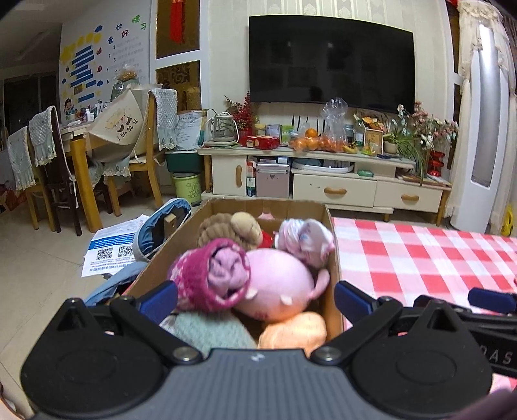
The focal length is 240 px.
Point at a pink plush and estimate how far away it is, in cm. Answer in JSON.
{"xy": [277, 280], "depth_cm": 22.9}
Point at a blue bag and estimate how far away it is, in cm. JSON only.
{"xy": [159, 226], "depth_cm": 54.5}
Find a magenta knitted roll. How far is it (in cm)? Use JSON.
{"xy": [213, 275], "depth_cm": 18.9}
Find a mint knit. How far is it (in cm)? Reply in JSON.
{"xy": [209, 329], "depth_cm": 18.8}
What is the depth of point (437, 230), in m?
0.479
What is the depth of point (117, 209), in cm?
149.0
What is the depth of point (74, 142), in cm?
101.9
